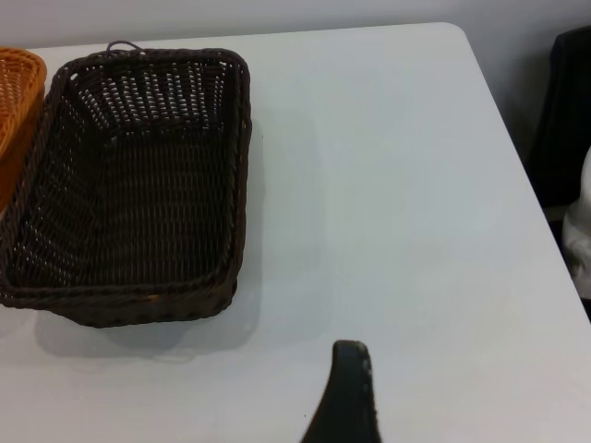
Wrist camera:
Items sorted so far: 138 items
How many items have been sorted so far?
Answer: So far, 138 items have been sorted.
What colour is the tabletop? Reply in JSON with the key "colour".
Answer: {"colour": "white"}
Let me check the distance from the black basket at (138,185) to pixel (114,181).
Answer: Measured point to point, the black basket at (138,185) and pixel (114,181) are 2.6 cm apart.
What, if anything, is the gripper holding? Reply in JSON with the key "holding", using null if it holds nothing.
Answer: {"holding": null}
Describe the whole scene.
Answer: A dark woven basket sits empty on the left side of a white table, with part of an orange-brown container beside it at the left edge. The rest of the tabletop is clear, and a dark gripper finger reaches in from the bottom. Beyond the right edge of the table are some dark shapes and something whitish.
